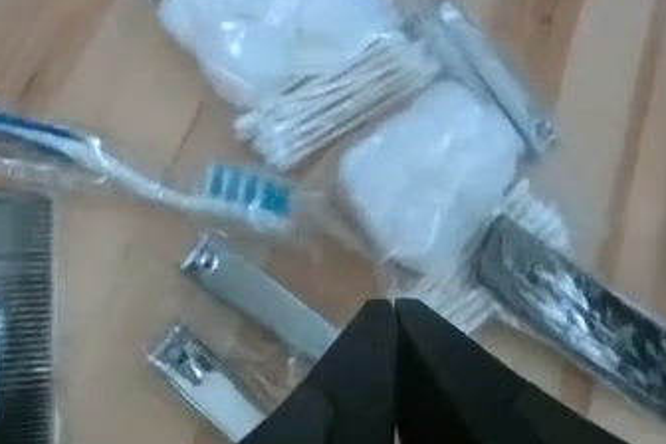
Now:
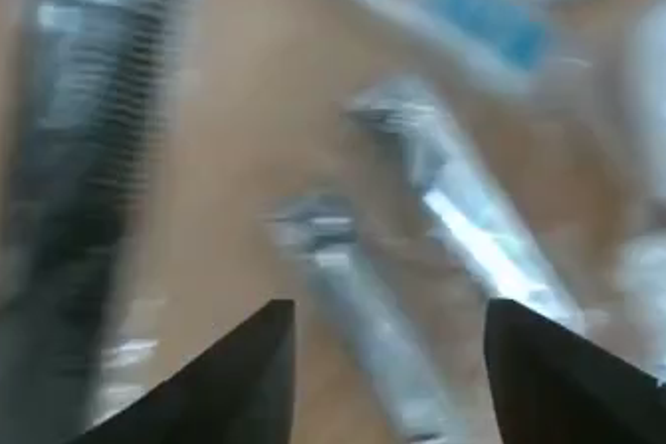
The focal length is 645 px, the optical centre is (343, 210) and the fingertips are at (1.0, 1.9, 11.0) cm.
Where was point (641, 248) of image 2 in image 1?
[396, 292]
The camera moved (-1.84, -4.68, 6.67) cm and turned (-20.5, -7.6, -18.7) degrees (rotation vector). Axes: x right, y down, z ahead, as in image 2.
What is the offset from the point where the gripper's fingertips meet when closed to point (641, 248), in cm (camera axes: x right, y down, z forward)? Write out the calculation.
Match in image 1: (396, 292)
Lens distortion: small
With the camera's turn undone = (396, 292) rotated by (20.5, 7.6, 18.7) degrees = (493, 89)
Parallax in y = 89 - 248 = -159 px
Pixels from centre = 89 - 210 = -121 px
Depth = (focal length * move down - pixels from centre * move ahead) / parallax = (645 * (-4.68) - (-121) * 6.67) / (-159) = (-3018.6 - (-807.07)) / (-159) = -2211.53 / (-159) = 13.9 cm
Right of the camera = (x - centre x) * depth / focal length = (641 - 343) * 13.9 / 645 = 6.4 cm
Down from the camera = (y - centre y) * depth / focal length = (248 - 210) * 13.9 / 645 = 0.8 cm
From the fingertips = (right, down, depth) - fingertips = (6.4, 0.8, 13.9) - (1.0, 1.9, 11.0) = (5.4, -1.1, 2.9) cm
Between the fingers? no
